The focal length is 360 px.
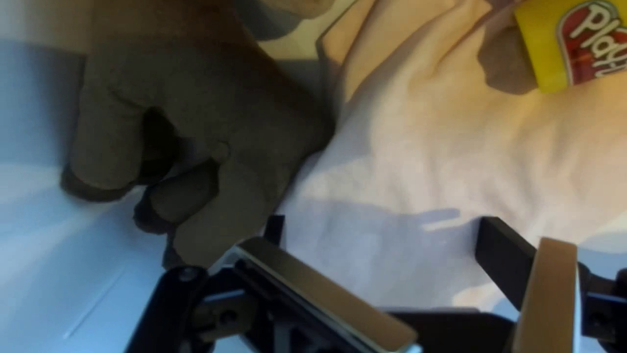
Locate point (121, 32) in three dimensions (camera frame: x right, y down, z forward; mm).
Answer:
(-74, -56, 137)

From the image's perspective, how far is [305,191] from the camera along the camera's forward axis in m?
0.16

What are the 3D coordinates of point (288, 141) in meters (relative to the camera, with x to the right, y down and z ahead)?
(-0.012, -0.016, 0.156)

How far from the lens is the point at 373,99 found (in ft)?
0.51

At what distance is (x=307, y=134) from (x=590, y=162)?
12.1 centimetres

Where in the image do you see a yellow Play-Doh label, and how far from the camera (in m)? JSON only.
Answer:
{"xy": [583, 38], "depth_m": 0.128}

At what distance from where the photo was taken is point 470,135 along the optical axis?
15.8cm

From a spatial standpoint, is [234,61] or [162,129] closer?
[234,61]

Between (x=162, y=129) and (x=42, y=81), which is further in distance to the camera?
(x=162, y=129)

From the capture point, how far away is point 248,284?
4.13 inches

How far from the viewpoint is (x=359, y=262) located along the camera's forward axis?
0.17 meters

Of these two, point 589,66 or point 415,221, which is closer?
point 589,66

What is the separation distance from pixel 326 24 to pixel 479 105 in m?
0.08

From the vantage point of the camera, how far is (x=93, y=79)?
14.7 cm

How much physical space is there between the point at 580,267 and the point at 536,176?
0.05 metres

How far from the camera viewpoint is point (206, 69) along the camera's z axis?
0.14 m

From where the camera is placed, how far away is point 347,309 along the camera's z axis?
0.279 ft

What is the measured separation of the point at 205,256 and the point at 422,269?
10.9cm
